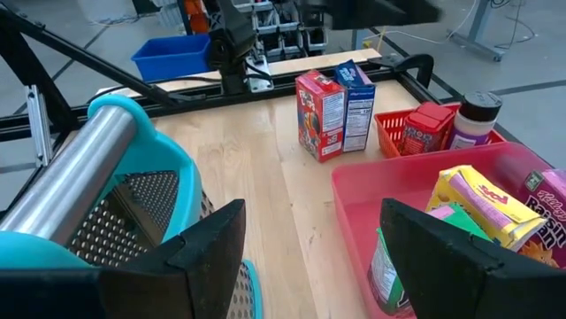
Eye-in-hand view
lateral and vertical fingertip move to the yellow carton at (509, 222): right by 16.1cm; down by 6.4cm
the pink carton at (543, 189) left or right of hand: right
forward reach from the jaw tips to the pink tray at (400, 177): 25.1cm
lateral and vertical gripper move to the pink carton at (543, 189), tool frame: right by 21.8cm; down by 5.6cm
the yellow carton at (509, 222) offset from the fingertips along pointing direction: 9.0cm
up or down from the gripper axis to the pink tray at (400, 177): down
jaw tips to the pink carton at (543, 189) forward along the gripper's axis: 13.0cm
